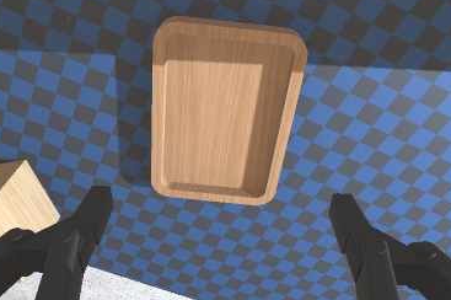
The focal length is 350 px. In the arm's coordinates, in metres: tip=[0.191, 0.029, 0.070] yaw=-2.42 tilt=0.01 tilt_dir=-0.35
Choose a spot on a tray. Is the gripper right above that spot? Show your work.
Tray: pixel (223, 107)
Where the gripper would land: (224, 104)
Error right in the image ≈ -0.001 m
Error up in the image ≈ -0.001 m
Image right, in the arm's axes = (cos(yaw), sin(yaw)) = (cos(-2.42), sin(-2.42)) = (-0.751, -0.661)
Image up, in the arm's axes = (-sin(yaw), cos(yaw)) = (0.661, -0.751)
Move = error right · image right + error up · image up = -0.001 · (-0.751, -0.661) + (-0.001) · (0.661, -0.751) = (0.000, 0.001) m
New position = tip + move = (0.191, 0.029) + (0.000, 0.001) = (0.191, 0.030) m
Length of the move = √(0.000² + 0.001²) = 0.001 m
Lined up (within 0.02 m)? 0.001 < 0.02, so yes
